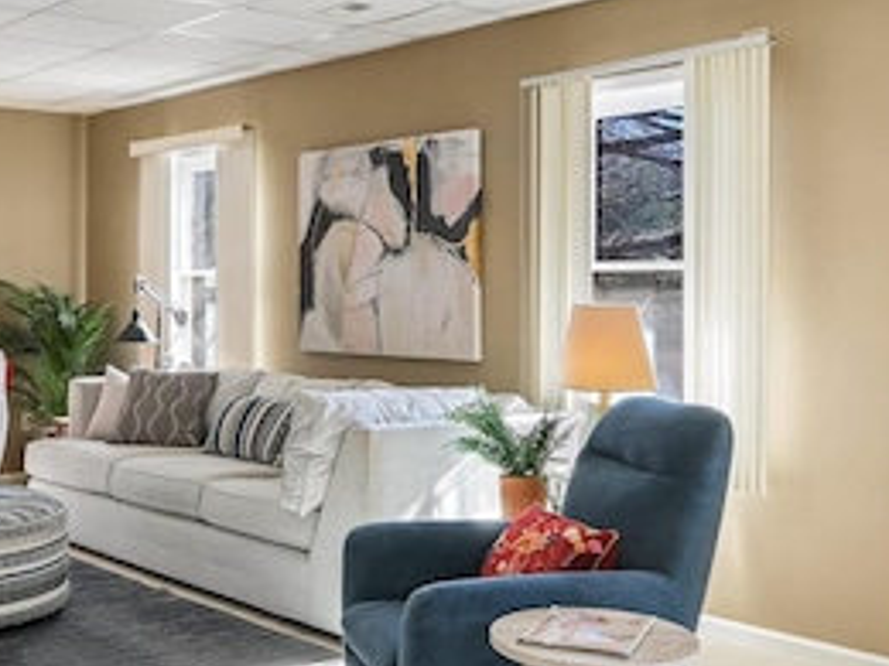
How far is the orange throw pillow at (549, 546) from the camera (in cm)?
326.6
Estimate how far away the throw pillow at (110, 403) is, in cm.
677.3
